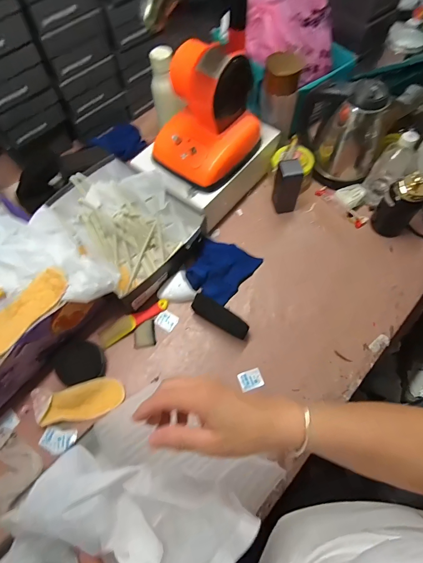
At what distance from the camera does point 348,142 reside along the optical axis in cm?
74.2

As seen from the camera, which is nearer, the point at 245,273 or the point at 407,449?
the point at 407,449

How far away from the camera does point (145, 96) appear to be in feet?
3.067

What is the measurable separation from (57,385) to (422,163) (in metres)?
0.893

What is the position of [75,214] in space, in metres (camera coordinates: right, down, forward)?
(-0.312, -0.155, 0.731)

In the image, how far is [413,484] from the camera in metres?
0.307

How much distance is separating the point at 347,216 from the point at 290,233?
149 millimetres

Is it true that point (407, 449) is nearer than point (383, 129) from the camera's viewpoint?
Yes

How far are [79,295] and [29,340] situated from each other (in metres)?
0.115

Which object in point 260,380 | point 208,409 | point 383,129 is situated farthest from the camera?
point 383,129

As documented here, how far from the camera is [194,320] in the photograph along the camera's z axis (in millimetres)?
684

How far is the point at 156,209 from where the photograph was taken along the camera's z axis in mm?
736

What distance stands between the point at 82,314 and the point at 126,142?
0.549 m

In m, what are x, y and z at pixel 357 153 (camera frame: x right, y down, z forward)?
(0.348, -0.304, 0.755)

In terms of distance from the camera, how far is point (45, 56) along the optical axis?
70.0 centimetres

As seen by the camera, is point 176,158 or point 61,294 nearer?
point 61,294

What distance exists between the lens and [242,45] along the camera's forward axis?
1.875ft

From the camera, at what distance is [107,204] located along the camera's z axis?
0.760 metres

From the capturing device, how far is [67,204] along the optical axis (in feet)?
2.383

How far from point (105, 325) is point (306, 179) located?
619mm

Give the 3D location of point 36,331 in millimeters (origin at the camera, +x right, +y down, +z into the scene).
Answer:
(-307, 87, 557)

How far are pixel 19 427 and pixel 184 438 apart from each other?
1.589ft

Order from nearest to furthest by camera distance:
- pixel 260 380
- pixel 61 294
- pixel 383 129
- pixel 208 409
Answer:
pixel 208 409 → pixel 61 294 → pixel 260 380 → pixel 383 129
